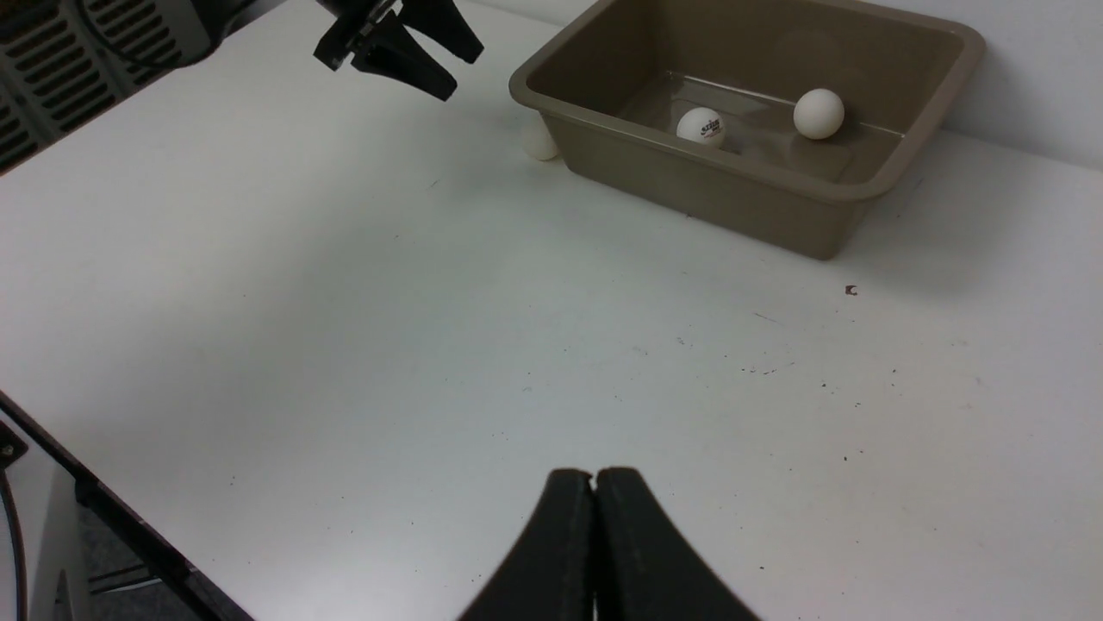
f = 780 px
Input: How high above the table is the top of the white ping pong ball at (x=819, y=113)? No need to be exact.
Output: approx. 40 millimetres
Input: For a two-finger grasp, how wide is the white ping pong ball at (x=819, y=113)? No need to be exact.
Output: approx. 40 millimetres
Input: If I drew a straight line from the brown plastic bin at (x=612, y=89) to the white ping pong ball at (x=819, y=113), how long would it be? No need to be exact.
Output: approx. 185 millimetres
